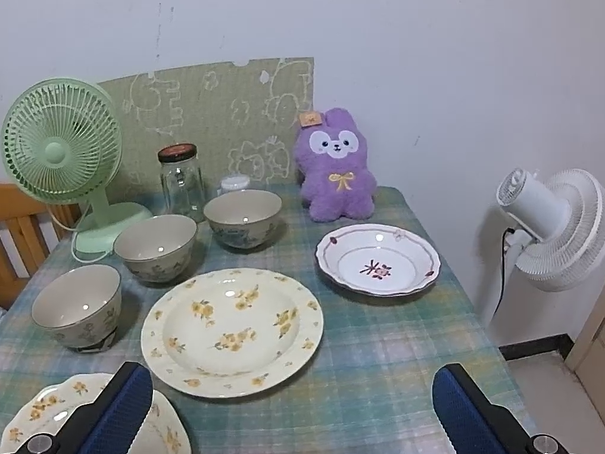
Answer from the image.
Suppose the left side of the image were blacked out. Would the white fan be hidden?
no
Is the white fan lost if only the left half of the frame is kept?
yes
